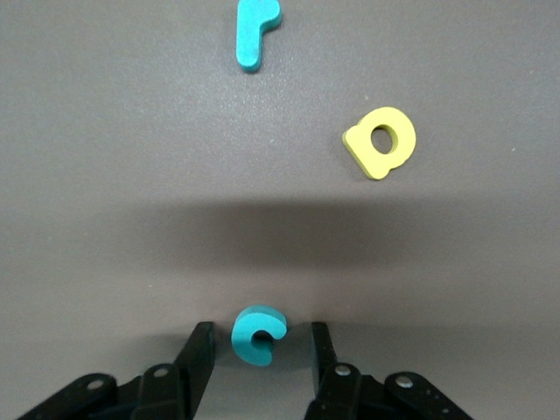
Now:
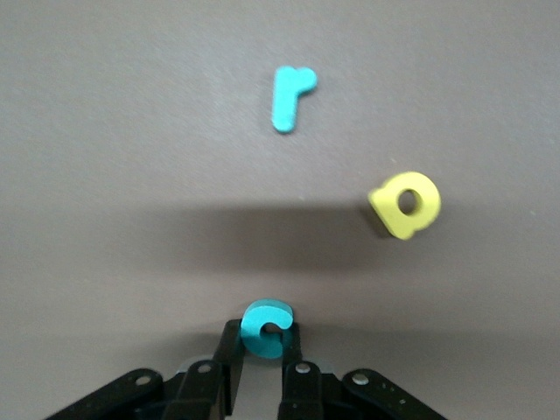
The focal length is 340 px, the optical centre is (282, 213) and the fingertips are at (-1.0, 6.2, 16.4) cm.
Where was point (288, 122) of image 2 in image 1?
[253, 57]
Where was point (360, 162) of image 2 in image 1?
[332, 100]
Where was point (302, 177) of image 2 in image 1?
[271, 119]
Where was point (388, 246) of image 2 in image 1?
[364, 189]
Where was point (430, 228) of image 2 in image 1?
[406, 164]
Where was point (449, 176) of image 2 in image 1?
[424, 111]
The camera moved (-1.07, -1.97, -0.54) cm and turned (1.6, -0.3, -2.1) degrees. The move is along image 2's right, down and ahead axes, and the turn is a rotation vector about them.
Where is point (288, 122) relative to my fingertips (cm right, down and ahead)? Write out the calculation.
Same point in image 1: (253, 57)
Lens distortion: small
Without the rotation = (253, 57) rotated by (-1.6, 0.3, 2.1) degrees = (261, 67)
Shift in y = 67 − 122 = -55 px
Pixels from centre = 67 − 213 = -146 px
Depth = (focal length × move down − pixels from centre × move ahead) / shift = (340 × (-1.97) − (-146) × (-0.54)) / (-55) = (-669.8 − 78.84) / (-55) = -748.64 / (-55) = 13.6 cm
Right of the camera = (x − centre x) × depth / focal length = (288 − 282) × 13.6 / 340 = 0.2 cm
Down from the camera = (y − centre y) × depth / focal length = (122 − 213) × 13.6 / 340 = -3.6 cm
Offset = (right, down, depth) − fingertips = (0.2, -3.6, 13.6) − (-1.0, 6.2, 16.4) = (1.2, -9.8, -2.8) cm
Between the fingers? no
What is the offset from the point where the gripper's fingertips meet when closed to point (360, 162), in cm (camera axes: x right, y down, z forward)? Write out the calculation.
Same point in image 1: (332, 100)
Lens distortion: small
Without the rotation = (332, 100) rotated by (-1.6, 0.3, 2.1) degrees = (337, 112)
Shift in y = 112 − 162 = -50 px
Pixels from centre = 112 − 213 = -101 px
Depth = (focal length × move down − pixels from centre × move ahead) / shift = (340 × (-1.97) − (-101) × (-0.54)) / (-50) = (-669.8 − 54.54) / (-50) = -724.34 / (-50) = 14.5 cm
Right of the camera = (x − centre x) × depth / focal length = (360 − 282) × 14.5 / 340 = 3.3 cm
Down from the camera = (y − centre y) × depth / focal length = (162 − 213) × 14.5 / 340 = -2.2 cm
Offset = (right, down, depth) − fingertips = (3.3, -2.2, 14.5) − (-1.0, 6.2, 16.4) = (4.3, -8.4, -1.9) cm
Between the fingers? no
